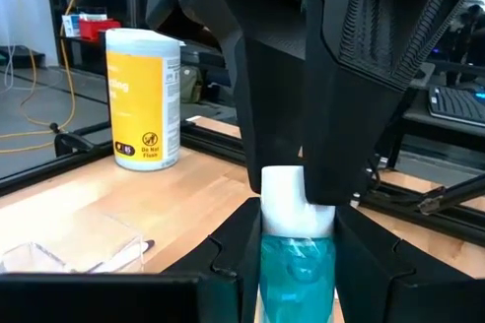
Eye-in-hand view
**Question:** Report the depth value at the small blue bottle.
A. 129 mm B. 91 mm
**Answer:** B. 91 mm

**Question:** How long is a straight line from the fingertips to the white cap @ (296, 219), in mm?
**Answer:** 17 mm

